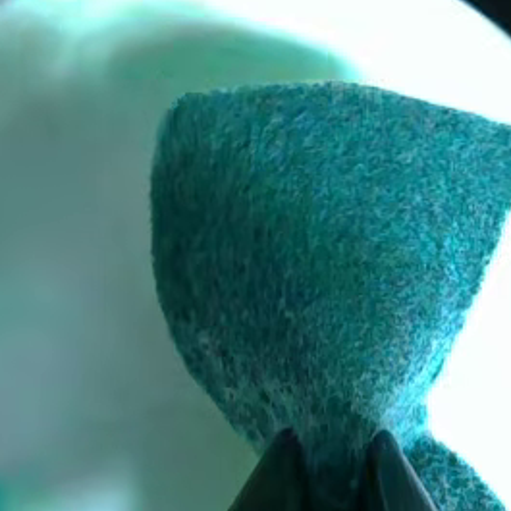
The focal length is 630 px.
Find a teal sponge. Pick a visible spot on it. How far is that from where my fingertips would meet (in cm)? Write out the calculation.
Where the fingertips would meet: at (327, 463), depth: about 9.5 cm
Teal sponge: at (338, 186), depth: about 9.4 cm
Forward = object depth - fingertip depth = 9.4 - 9.5 = -0.1 cm
Right of the fingertips: about 0.2 cm
Down from the fingertips: about -4.2 cm
Total distance = sqrt(forward^2 + right^2 + down^2) = sqrt((-0.1)^2 + 0.2^2 + (-4.2)^2) = 4.2 cm
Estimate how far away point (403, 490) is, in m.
0.07
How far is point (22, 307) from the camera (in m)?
0.12
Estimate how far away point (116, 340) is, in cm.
12.3
